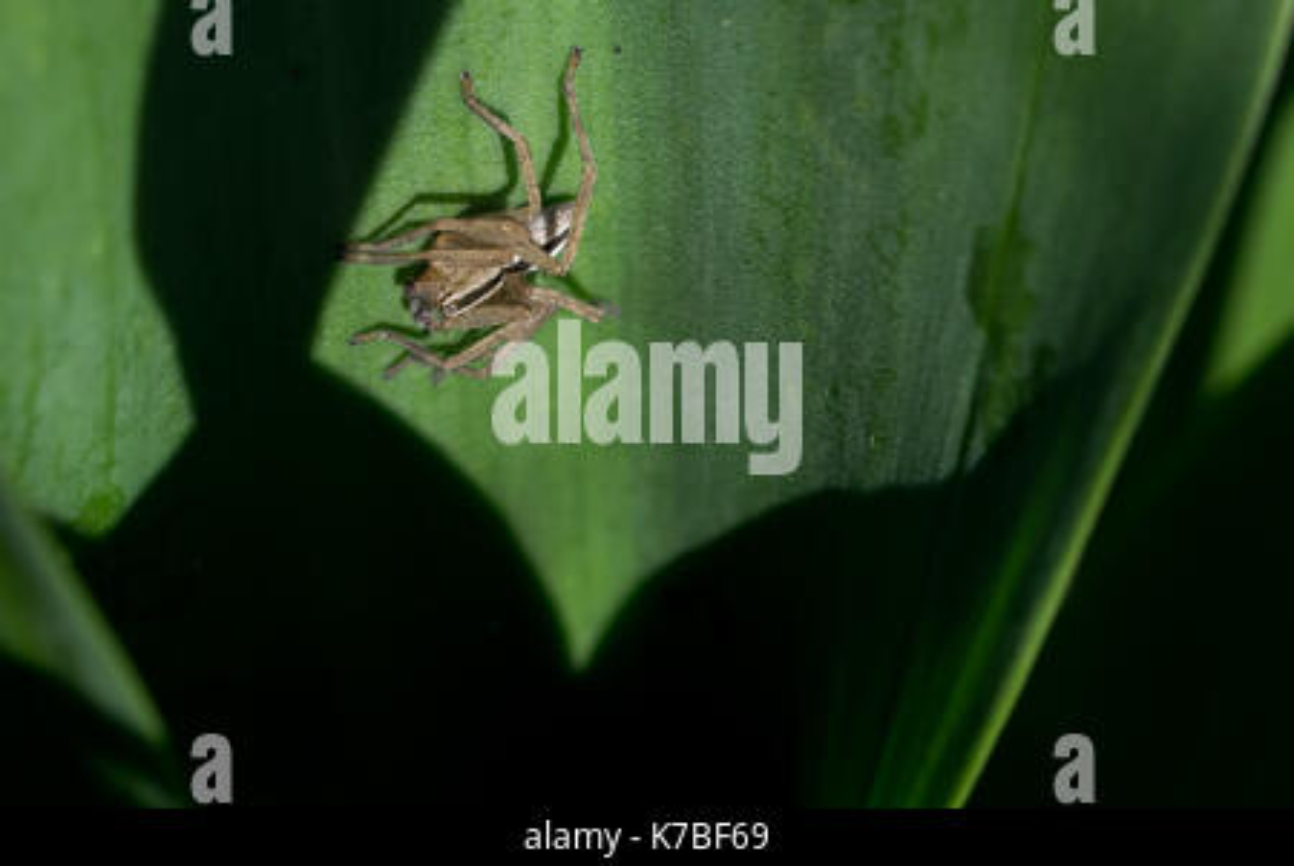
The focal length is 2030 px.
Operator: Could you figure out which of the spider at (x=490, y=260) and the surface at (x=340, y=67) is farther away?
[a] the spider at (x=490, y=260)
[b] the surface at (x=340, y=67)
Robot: [a]
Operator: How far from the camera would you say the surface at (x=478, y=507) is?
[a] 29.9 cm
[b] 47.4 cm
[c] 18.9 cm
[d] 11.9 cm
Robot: [d]
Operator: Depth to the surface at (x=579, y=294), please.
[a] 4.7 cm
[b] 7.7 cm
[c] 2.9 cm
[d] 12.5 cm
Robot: [d]
